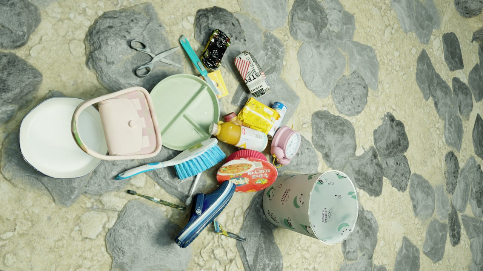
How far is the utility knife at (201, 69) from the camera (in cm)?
108.7
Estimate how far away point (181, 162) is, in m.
0.983
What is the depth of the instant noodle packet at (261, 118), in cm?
119.0
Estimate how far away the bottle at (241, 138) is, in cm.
108.2
